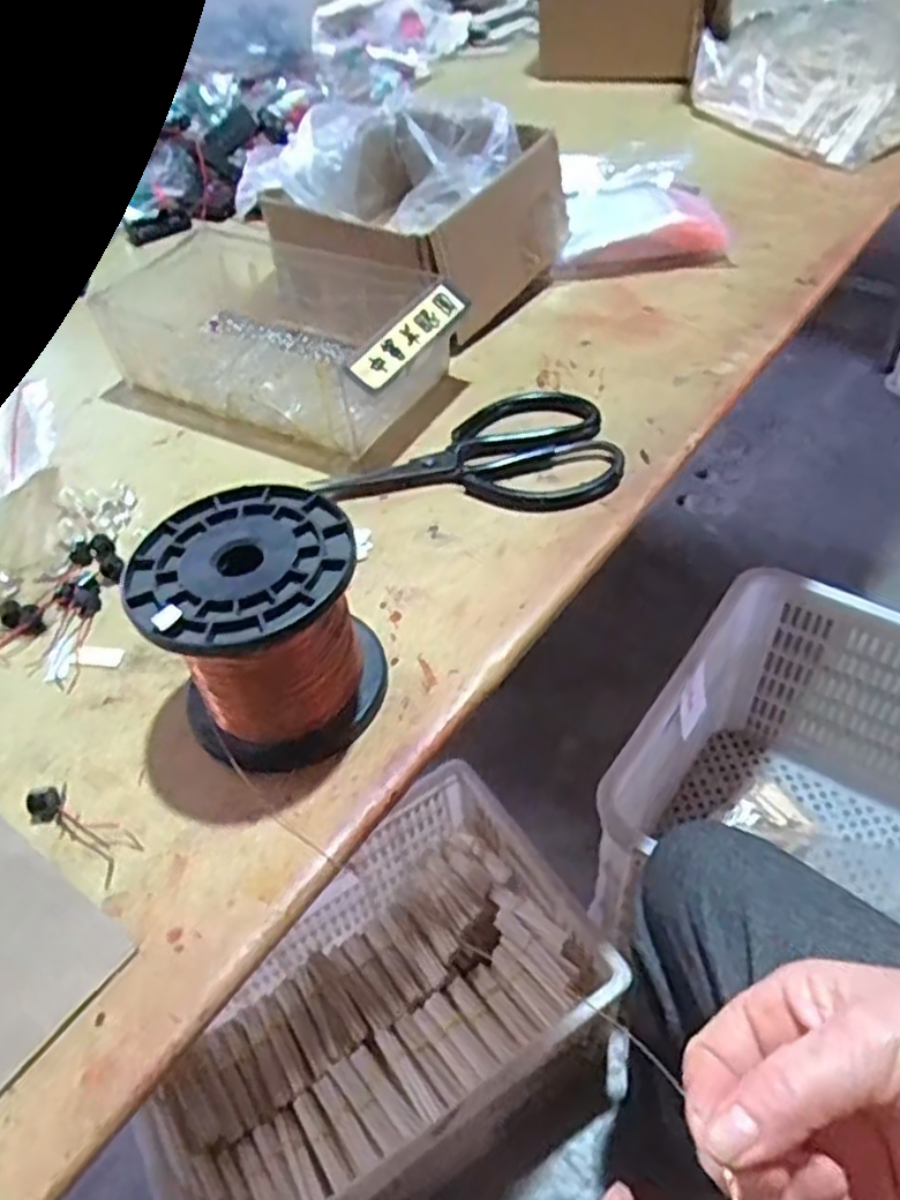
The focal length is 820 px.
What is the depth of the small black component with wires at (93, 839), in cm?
35.6
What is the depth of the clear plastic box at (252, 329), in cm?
57.2
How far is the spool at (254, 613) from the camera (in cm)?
37.4
